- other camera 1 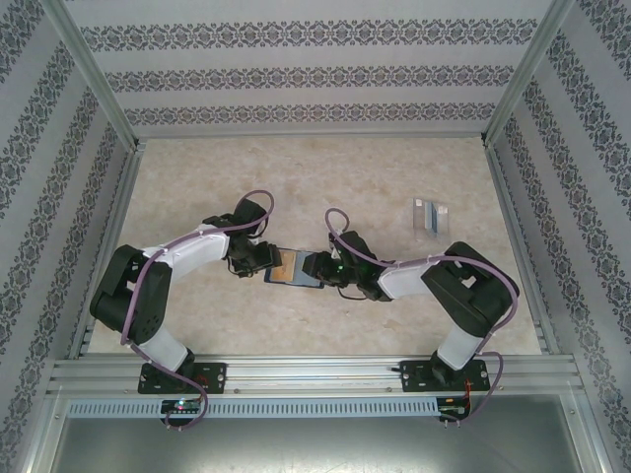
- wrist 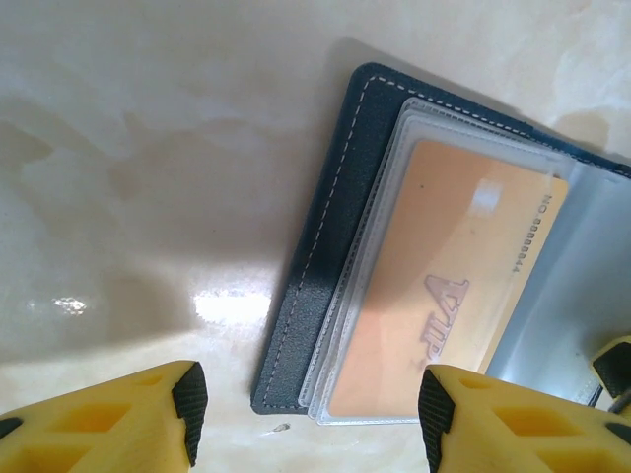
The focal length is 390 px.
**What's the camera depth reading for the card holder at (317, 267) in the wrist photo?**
10.9 cm

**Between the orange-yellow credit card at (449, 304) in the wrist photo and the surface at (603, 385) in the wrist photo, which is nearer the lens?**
the orange-yellow credit card at (449, 304) in the wrist photo

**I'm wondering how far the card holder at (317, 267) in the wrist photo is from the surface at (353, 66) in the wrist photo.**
5.3 cm

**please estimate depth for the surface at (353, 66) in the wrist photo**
9.5 cm

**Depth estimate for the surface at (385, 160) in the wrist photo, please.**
10.1 cm

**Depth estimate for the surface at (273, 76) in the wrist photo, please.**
9.0 cm

